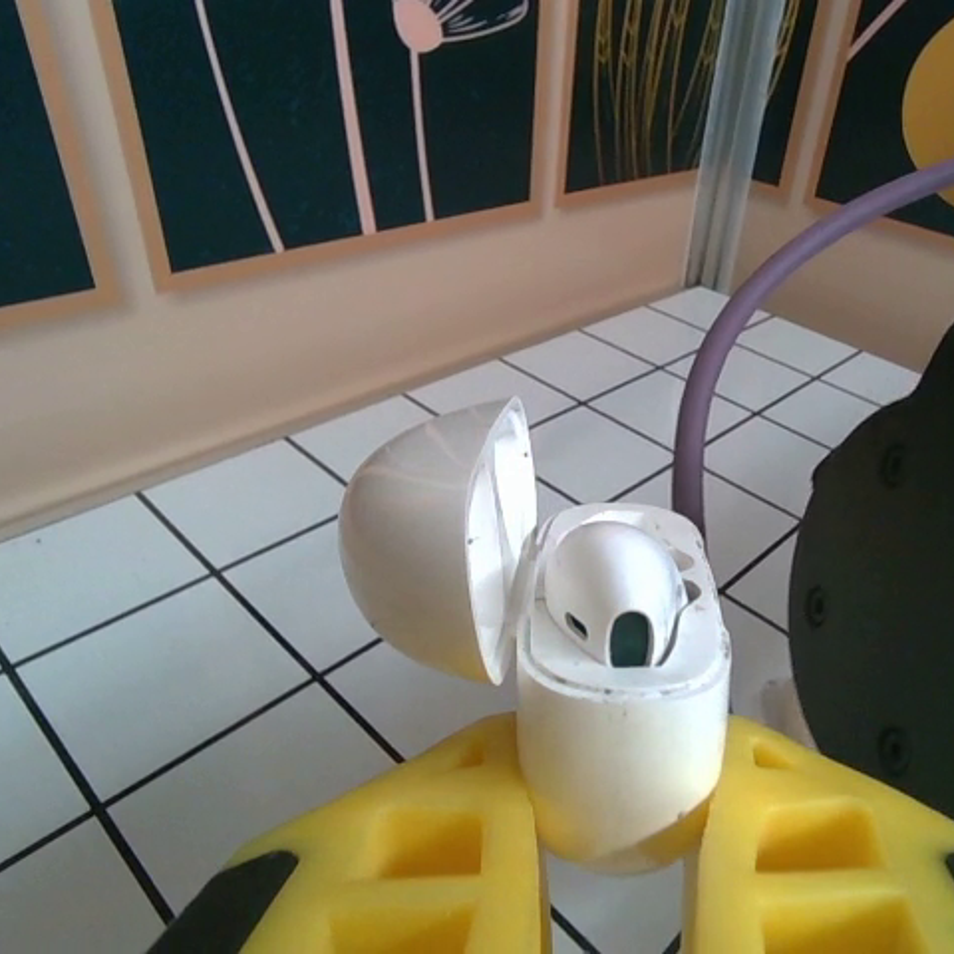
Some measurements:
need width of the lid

Approximately 1.9 cm

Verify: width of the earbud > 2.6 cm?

No

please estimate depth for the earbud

Approximately 7.1 cm

